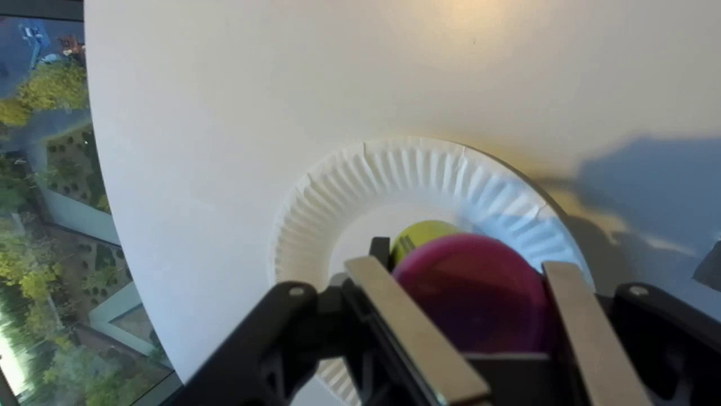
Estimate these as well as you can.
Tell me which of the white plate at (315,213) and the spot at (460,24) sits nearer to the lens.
the spot at (460,24)
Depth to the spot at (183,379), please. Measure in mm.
471 millimeters
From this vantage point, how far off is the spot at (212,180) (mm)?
348 millimeters
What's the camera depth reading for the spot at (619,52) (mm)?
198 millimeters
